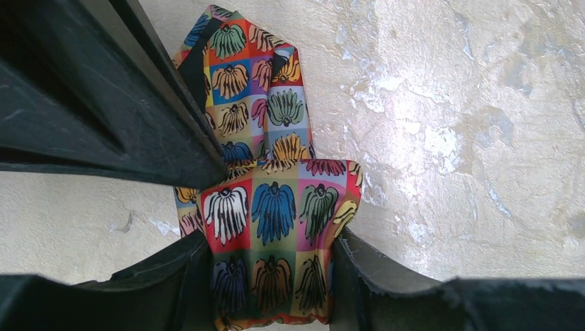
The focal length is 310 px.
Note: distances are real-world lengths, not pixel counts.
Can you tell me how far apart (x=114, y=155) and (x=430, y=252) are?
0.483 feet

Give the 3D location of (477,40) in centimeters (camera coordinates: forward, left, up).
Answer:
(16.0, -9.8, 6.6)

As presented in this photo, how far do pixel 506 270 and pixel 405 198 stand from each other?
0.203 feet

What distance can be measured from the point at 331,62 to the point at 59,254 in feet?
0.585

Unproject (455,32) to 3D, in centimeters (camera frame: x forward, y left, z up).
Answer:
(16.1, -8.7, 7.1)

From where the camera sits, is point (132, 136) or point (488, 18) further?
point (488, 18)

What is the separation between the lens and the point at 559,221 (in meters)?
0.153

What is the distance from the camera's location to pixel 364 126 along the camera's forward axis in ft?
0.524

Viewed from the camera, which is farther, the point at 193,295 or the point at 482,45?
the point at 482,45

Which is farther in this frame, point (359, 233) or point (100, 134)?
point (359, 233)

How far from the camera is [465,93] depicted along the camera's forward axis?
0.159 metres

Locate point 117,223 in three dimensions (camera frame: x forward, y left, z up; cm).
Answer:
(16.2, 9.3, -3.1)

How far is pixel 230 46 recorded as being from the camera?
0.153 metres

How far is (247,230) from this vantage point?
107 mm

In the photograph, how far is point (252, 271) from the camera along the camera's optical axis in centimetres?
10.7

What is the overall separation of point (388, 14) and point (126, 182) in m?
0.167

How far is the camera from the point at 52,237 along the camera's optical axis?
0.163 metres

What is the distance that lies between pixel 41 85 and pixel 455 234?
17.4 centimetres

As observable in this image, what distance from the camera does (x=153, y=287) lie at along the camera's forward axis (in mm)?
61

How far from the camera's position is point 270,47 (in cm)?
15.5

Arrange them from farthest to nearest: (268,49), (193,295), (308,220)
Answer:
(268,49), (308,220), (193,295)

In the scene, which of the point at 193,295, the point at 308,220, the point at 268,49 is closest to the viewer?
the point at 193,295

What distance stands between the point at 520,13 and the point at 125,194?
232mm
